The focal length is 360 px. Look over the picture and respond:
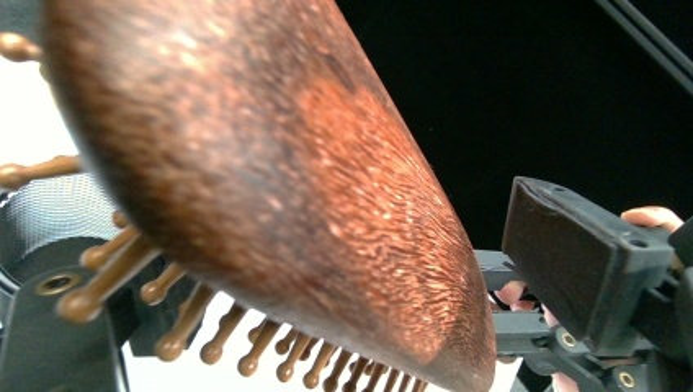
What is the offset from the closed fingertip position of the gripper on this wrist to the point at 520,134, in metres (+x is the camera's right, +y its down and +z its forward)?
(0.470, -0.172, 0.851)

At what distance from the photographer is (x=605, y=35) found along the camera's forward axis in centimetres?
81.0

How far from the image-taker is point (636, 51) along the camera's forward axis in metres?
0.784

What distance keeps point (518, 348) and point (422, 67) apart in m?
1.053

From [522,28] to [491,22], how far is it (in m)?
0.084

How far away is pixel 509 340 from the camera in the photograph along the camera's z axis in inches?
5.40

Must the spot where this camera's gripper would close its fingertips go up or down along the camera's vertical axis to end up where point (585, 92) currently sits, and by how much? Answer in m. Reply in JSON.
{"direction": "up", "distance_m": 0.259}

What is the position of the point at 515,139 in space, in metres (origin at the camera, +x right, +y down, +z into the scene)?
(0.472, -0.153, 0.973)

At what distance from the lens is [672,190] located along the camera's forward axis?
2.643 ft

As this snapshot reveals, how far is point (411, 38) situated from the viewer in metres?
1.078

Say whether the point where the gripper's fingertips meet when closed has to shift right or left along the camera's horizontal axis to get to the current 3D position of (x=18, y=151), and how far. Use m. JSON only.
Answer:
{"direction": "left", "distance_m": 0.273}

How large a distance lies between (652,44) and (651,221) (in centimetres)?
83.0

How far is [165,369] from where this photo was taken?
0.252 meters

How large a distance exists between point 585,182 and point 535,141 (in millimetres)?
162

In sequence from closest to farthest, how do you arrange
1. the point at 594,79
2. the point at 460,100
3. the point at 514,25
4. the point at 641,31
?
the point at 641,31 < the point at 594,79 < the point at 514,25 < the point at 460,100

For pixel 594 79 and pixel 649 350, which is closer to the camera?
pixel 649 350

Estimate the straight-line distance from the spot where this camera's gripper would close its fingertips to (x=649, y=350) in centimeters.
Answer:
13.3

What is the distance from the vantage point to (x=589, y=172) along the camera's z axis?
89.6 cm

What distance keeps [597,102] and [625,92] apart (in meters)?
0.054

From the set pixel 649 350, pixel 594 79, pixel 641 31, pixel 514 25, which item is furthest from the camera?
pixel 514 25

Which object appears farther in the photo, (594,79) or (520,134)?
(520,134)

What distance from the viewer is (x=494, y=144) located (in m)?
1.007

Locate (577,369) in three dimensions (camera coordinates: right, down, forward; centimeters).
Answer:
(9.2, 6.9, 13.8)

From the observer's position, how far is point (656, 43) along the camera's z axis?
0.757m

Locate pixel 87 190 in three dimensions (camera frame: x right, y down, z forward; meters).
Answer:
(-0.161, -0.003, 0.219)

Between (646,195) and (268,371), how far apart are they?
966 mm

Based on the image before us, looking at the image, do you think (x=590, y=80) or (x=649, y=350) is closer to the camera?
(x=649, y=350)
